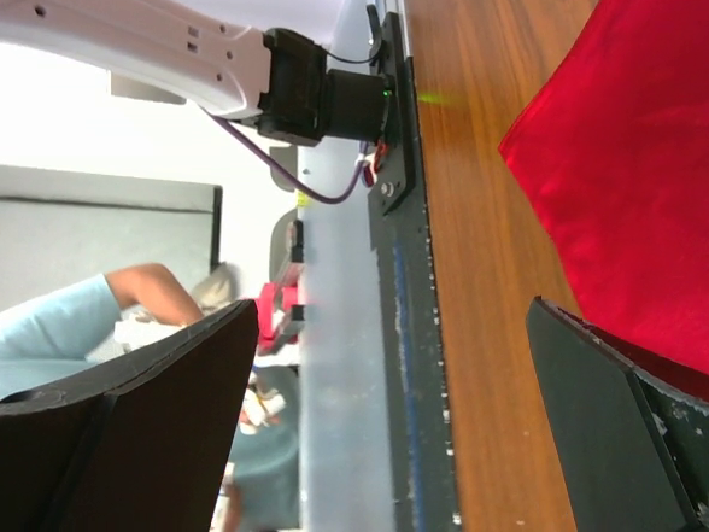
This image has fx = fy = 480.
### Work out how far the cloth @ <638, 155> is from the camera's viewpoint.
0.188 metres

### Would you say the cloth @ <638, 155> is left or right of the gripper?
right

